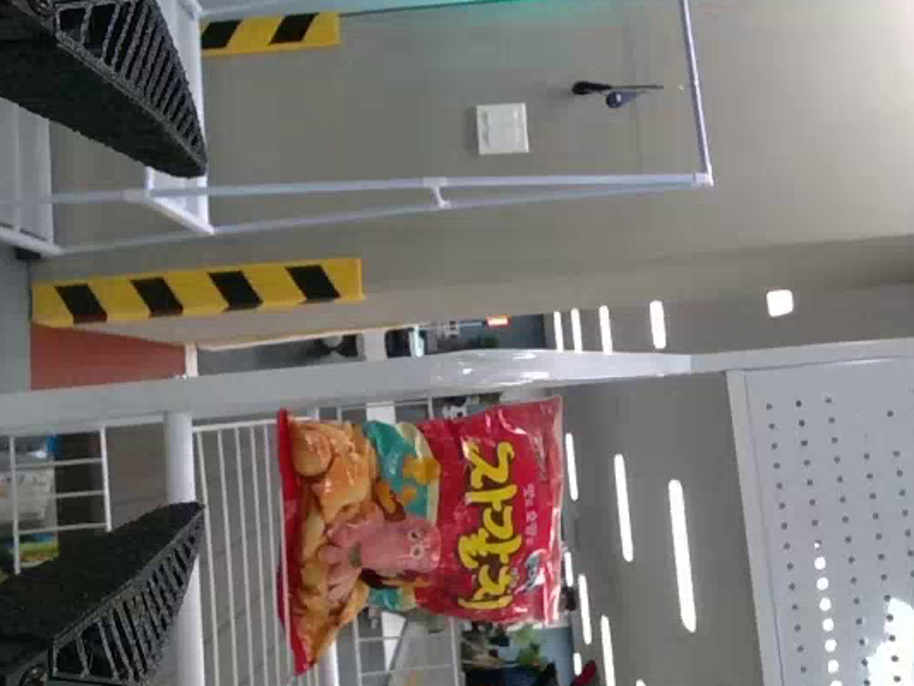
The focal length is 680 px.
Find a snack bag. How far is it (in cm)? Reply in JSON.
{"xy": [431, 515], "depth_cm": 46.1}
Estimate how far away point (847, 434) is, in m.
0.55
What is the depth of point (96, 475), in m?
0.56
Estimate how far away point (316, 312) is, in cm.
180.8
